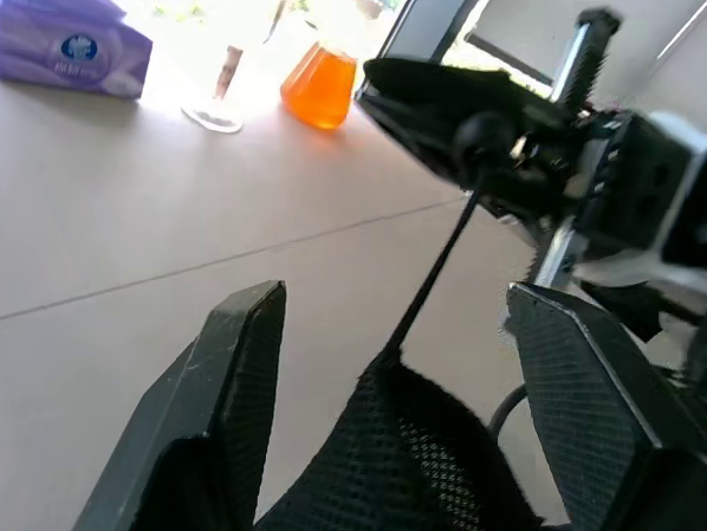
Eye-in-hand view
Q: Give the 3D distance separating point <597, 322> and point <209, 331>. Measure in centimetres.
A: 6.3 cm
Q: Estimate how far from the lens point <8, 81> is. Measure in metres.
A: 0.373 m
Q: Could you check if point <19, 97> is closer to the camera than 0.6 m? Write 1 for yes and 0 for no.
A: 1
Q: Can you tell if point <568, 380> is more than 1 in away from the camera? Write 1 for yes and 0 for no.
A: 1
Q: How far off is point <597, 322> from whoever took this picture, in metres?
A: 0.076 m
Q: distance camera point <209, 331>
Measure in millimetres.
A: 75 mm
